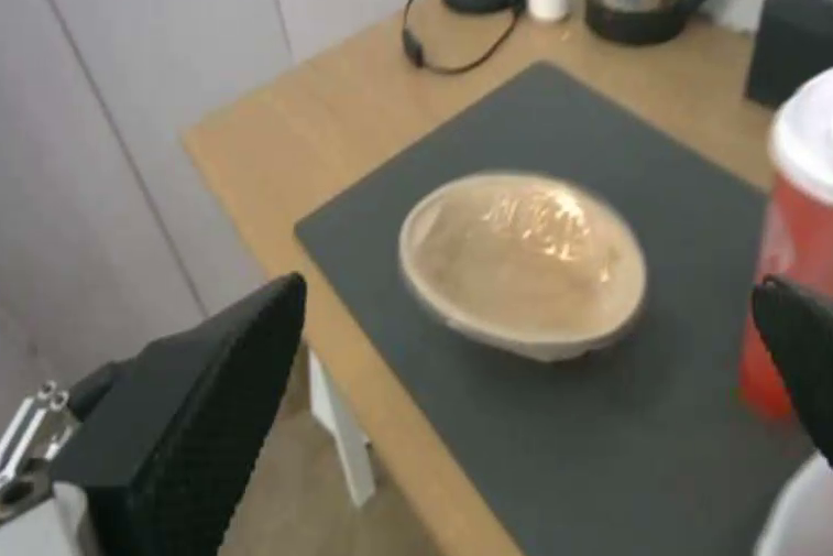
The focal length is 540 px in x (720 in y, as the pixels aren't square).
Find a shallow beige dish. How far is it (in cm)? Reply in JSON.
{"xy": [522, 261], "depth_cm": 50.2}
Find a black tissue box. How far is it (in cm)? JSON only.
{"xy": [808, 35], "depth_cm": 58.6}
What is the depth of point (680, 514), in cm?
38.4
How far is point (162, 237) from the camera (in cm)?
134.6
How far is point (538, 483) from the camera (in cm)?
40.8
